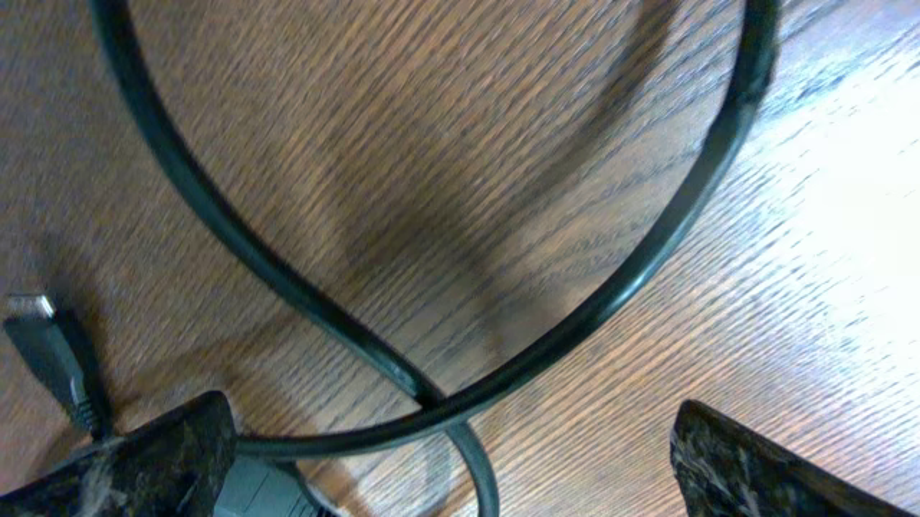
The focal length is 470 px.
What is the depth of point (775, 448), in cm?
7.2
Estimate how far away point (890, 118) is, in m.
0.10
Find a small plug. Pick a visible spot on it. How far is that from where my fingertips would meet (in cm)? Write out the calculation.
Where the fingertips would meet: pixel (455, 427), depth ≈ 9.5 cm
Small plug: pixel (43, 329), depth ≈ 12.7 cm
Ahead = object depth - fingertip depth = 12.7 - 9.5 = 3.2 cm
Right of the fingertips ≈ -11.3 cm
Down from the fingertips ≈ -1.5 cm
Total distance = √(ahead² + right² + down²) = √(3.2² + (-11.3)² + (-1.5)²) = 11.8 cm
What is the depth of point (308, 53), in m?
0.10
